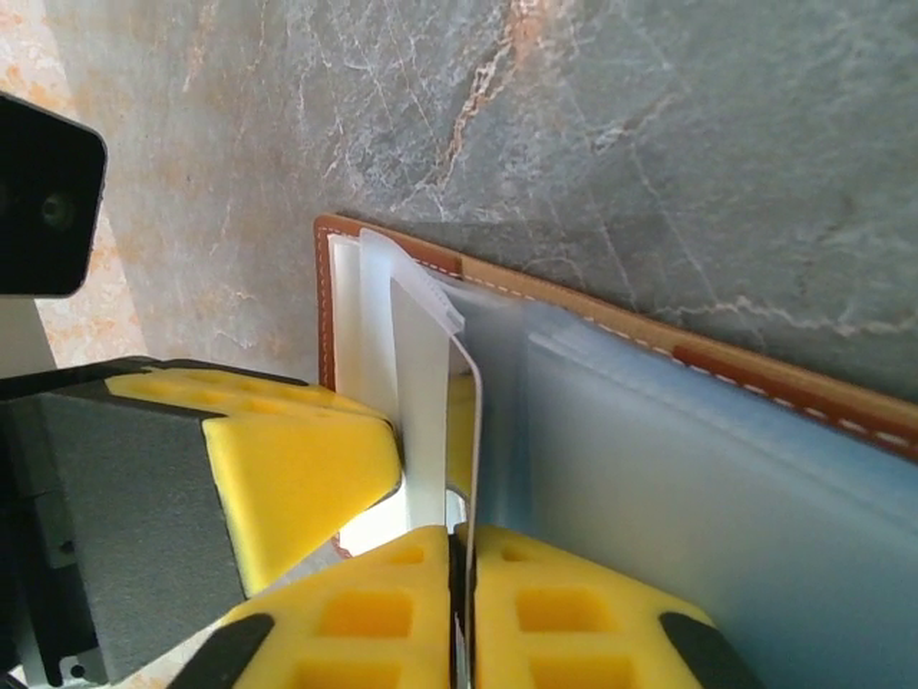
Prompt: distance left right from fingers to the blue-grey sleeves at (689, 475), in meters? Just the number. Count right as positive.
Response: +0.026

